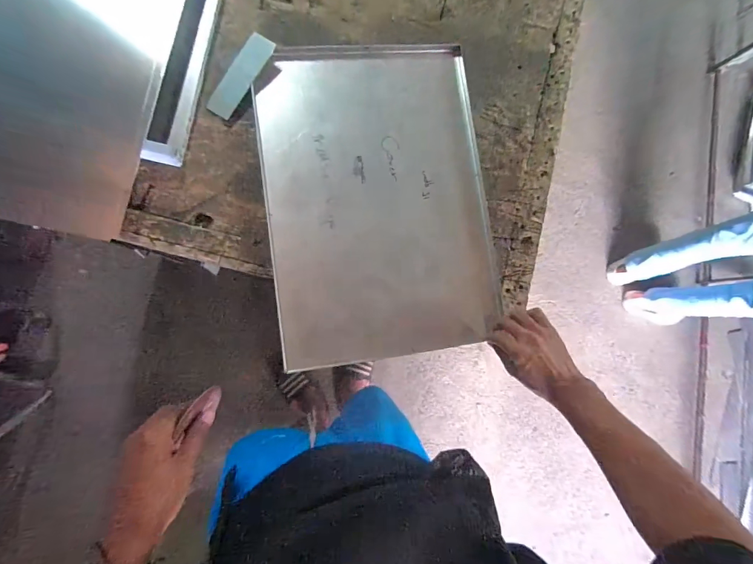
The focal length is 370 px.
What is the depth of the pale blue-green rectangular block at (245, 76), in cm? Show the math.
Edge pixels: (265, 38), (215, 114)
True size: about 14.0 cm
Apparent size = sqrt((265 - 215)^2 + (114 - 38)^2) = 91 px
Distance = focal length * true size / apparent size = 370 * 14.0 / 91 = 56.9 cm
